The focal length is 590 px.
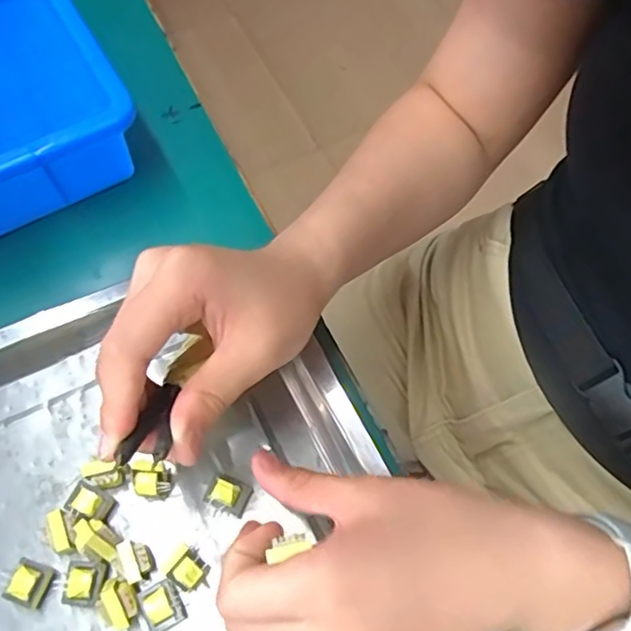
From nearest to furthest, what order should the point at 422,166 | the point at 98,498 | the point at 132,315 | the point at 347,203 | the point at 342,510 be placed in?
1. the point at 132,315
2. the point at 342,510
3. the point at 98,498
4. the point at 347,203
5. the point at 422,166

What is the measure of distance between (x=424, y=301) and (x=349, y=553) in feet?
0.97

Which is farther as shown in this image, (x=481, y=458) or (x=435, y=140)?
(x=481, y=458)

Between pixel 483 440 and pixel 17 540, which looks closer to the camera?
pixel 17 540

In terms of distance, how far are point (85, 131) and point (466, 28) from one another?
22.9 centimetres

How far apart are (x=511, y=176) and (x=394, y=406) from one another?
21.7cm

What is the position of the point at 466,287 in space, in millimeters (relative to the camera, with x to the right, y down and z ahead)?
(117, -22, 469)

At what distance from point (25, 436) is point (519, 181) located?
1.392 ft

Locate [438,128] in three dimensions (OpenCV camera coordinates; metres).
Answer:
(0.077, -0.118, 0.383)

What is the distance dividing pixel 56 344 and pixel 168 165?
0.484ft

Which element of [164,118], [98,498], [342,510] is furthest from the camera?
[164,118]

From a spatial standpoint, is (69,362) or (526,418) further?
(526,418)

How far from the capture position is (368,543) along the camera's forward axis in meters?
0.23

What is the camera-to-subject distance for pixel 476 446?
43.0 centimetres

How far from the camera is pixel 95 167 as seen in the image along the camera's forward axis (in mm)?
358

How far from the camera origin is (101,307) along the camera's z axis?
1.085 feet

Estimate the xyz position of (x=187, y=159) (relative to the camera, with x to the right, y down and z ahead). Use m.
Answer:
(-0.088, -0.107, 0.409)

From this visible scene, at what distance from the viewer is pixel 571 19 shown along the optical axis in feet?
1.04

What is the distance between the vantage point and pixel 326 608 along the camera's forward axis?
0.22m

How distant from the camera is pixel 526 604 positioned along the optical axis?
0.781ft

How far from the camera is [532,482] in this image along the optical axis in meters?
0.41

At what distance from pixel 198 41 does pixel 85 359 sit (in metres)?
1.58

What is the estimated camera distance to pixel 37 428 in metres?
0.32
